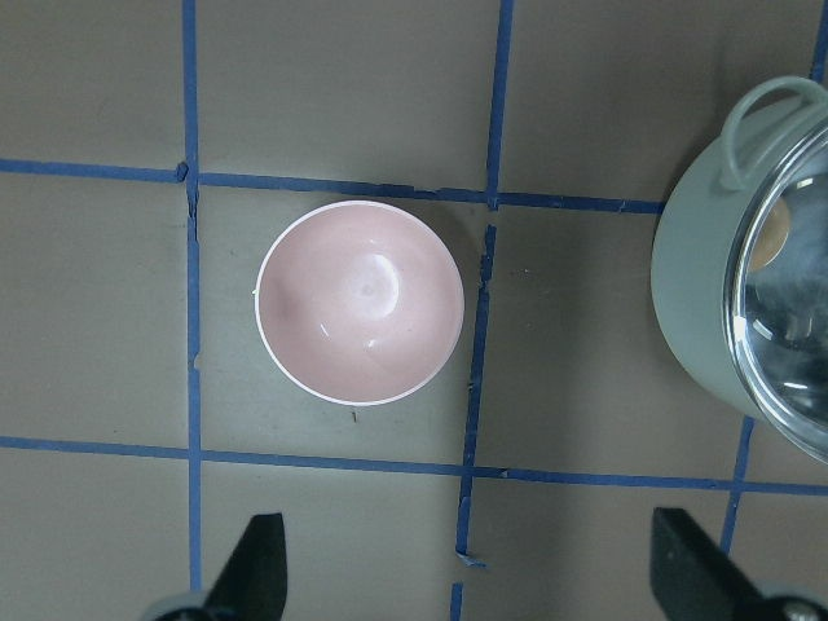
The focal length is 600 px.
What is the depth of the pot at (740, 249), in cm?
39.0
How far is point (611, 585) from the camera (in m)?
0.550
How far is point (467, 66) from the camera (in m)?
0.459
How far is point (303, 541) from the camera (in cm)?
54.1
